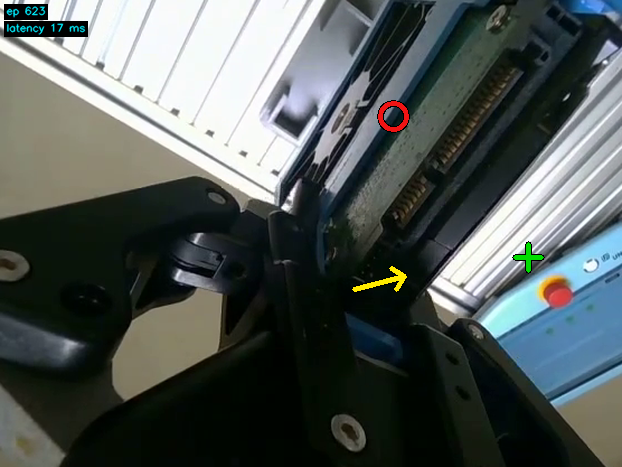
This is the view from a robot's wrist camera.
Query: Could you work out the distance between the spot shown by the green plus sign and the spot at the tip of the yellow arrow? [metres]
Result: ~0.488 metres.
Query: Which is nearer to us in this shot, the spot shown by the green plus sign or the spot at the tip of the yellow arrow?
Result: The spot at the tip of the yellow arrow.
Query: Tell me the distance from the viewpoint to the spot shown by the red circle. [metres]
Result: ~0.123 metres.
